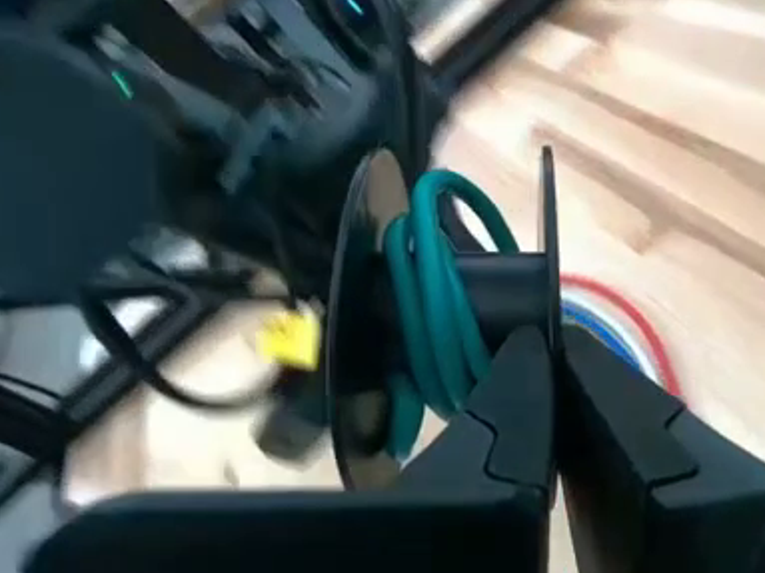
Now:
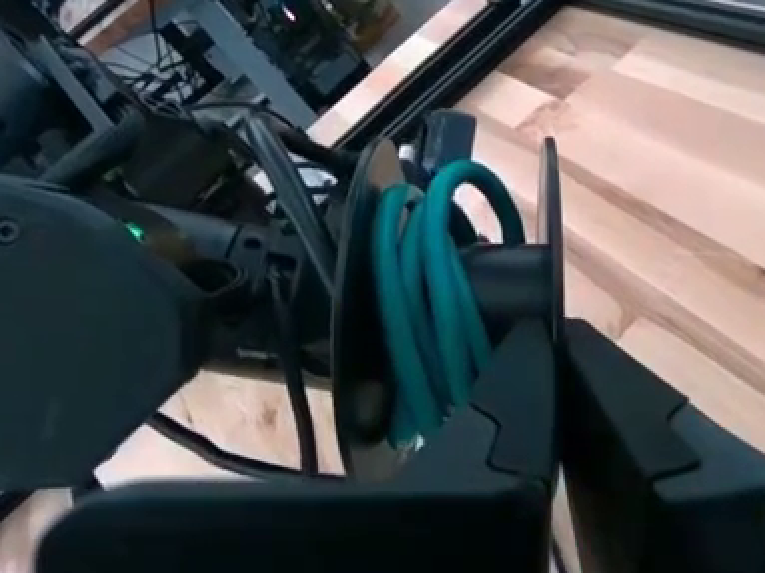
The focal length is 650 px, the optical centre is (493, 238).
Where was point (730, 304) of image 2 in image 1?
[757, 212]
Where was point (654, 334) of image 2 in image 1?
[684, 243]
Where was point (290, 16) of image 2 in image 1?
[354, 7]
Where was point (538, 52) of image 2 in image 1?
[583, 3]
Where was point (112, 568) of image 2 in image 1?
on the gripper
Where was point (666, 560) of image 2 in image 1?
on the gripper
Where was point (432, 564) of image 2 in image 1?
on the gripper
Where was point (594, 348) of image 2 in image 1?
on the gripper
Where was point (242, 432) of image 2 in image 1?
hidden
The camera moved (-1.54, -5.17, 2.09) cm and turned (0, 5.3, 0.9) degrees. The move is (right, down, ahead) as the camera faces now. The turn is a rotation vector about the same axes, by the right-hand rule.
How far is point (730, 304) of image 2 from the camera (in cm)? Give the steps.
Match in image 1: (757, 212)
Lens distortion: small
Corrected for the turn = (757, 212) rotated by (0, -5.3, -0.9) degrees = (689, 209)
Parallax in y = 209 - 304 = -95 px
Pixels from centre = 209 - 238 = -29 px
Depth = (focal length · move down - pixels from centre · move ahead) / parallax = (650 · (-5.17) - (-29) · 2.09) / (-95) = (-3360.5 - (-60.61)) / (-95) = -3299.89 / (-95) = 34.7 cm
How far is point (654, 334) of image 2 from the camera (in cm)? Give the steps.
Match in image 1: (684, 243)
Lens distortion: small
Corrected for the turn = (684, 243) rotated by (0, -5.3, -0.9) degrees = (620, 240)
Parallax in y = 240 - 334 = -94 px
Pixels from centre = 240 - 238 = 2 px
Depth = (focal length · move down - pixels from centre · move ahead) / parallax = (650 · (-5.17) - 2 · 2.09) / (-94) = (-3360.5 - 4.18) / (-94) = -3364.68 / (-94) = 35.8 cm
